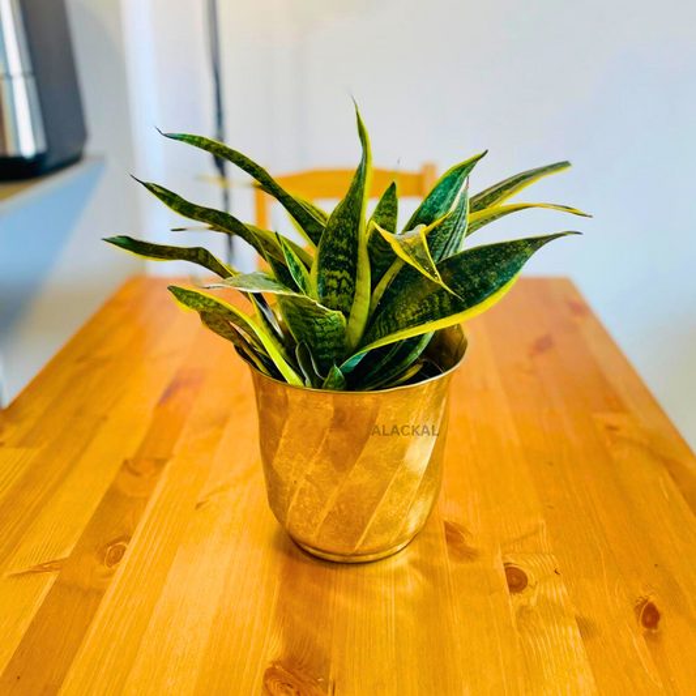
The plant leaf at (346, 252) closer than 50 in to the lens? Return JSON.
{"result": true}
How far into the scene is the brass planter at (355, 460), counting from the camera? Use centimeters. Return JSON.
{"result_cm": 79.4}
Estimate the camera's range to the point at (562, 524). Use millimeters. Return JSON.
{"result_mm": 921}
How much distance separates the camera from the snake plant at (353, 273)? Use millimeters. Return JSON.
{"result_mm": 812}
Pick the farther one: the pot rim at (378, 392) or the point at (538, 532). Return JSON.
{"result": "point at (538, 532)"}
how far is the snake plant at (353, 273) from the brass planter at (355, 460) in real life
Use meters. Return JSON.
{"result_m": 0.134}
